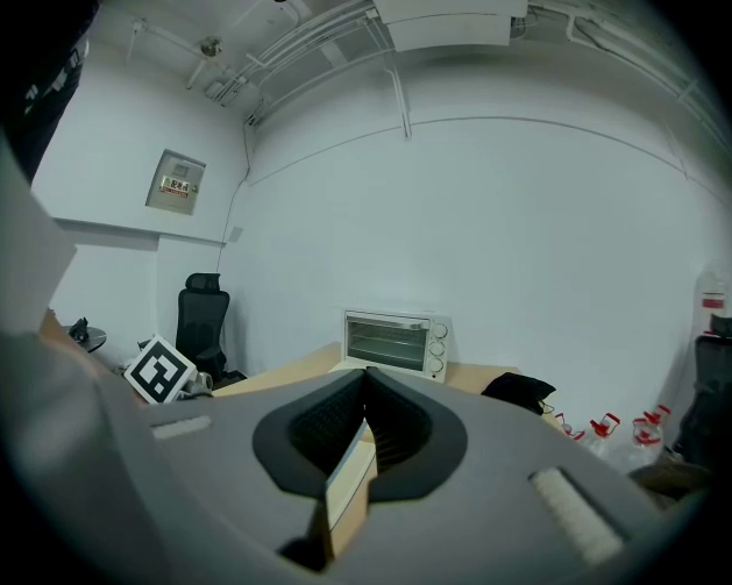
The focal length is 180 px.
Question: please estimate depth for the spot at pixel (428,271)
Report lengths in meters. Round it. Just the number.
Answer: 0.82

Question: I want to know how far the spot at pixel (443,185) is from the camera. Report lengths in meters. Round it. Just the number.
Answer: 0.77

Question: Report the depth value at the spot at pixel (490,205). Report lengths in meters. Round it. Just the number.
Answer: 0.68

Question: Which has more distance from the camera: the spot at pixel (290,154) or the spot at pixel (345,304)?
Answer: spot at pixel (290,154)

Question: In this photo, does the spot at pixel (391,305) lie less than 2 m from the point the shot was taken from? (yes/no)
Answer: yes

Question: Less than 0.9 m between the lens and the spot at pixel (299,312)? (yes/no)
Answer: no

